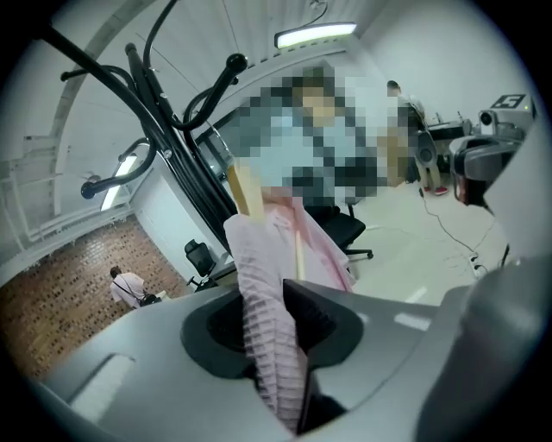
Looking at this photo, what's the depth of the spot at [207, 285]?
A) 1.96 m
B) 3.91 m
A

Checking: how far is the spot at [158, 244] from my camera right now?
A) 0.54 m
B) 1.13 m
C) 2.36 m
C

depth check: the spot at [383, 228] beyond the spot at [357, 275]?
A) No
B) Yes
B

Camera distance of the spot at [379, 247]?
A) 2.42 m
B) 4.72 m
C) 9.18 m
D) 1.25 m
D

